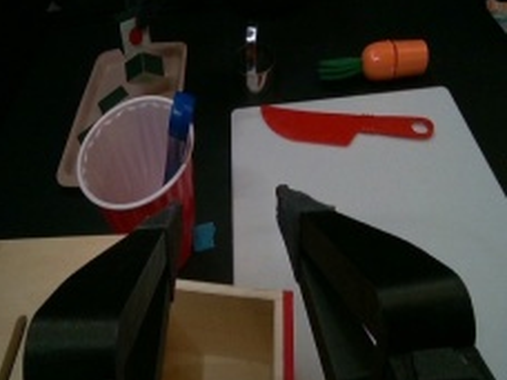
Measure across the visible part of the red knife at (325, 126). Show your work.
True size ≈ 18.2 cm
Edges: (266, 122), (433, 135)
Apparent size = √((433 - 266)² + (135 - 122)²) = 168 px
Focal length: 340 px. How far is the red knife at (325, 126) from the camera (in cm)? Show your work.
Depth = focal length × true size / apparent size = 340 × 18.2 / 168 = 36.8 cm
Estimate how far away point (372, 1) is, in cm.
53.5
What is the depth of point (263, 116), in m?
0.42
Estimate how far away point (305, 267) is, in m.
0.12
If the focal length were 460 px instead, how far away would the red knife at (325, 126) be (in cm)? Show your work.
Depth = focal length × true size / apparent size = 460 × 18.2 / 168 = 49.8 cm
